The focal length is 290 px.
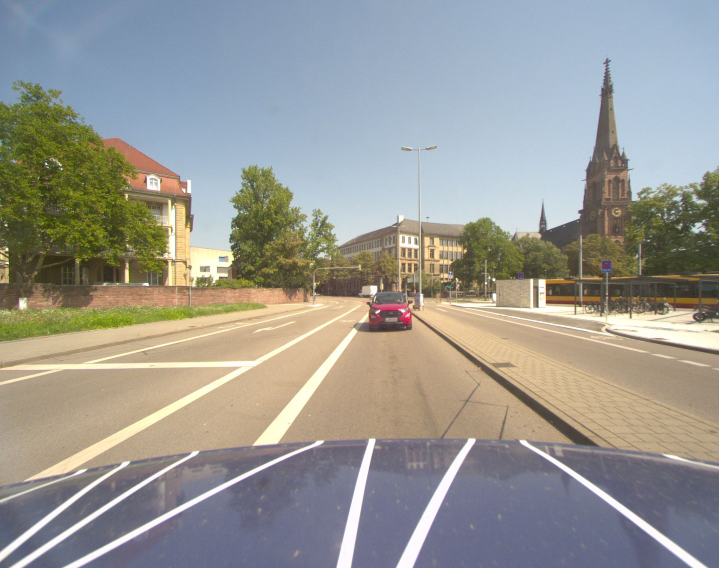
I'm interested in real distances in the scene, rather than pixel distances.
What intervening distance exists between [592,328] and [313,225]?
141 ft

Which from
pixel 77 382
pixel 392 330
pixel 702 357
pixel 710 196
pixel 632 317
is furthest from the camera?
pixel 710 196

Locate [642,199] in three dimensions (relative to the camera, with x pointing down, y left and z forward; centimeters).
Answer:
(-1497, -5015, 5023)

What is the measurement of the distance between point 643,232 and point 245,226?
67572 millimetres

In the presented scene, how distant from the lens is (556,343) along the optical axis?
937 cm

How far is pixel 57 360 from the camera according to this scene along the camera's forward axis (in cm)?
853

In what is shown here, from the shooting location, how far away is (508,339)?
9.99 metres

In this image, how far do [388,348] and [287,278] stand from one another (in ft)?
120

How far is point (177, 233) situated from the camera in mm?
43281

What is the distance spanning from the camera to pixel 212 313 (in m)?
21.4

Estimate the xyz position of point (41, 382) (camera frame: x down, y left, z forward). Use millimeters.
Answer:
(2112, 6777, 6553)

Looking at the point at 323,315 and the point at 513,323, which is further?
the point at 323,315

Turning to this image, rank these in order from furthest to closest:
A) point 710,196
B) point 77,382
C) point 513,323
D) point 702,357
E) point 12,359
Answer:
point 710,196
point 513,323
point 12,359
point 702,357
point 77,382

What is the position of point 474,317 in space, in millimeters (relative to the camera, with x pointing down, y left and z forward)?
(2259, -7641, 19144)

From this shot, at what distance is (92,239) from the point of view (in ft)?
84.6

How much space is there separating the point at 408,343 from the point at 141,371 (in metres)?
7.20

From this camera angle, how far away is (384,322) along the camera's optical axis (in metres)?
11.7

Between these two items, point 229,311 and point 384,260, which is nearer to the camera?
point 229,311

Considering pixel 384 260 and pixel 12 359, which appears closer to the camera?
pixel 12 359

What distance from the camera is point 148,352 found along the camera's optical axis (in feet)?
31.5

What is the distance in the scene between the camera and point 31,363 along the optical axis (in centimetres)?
798

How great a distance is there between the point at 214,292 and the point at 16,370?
28370mm

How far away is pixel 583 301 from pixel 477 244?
4290cm
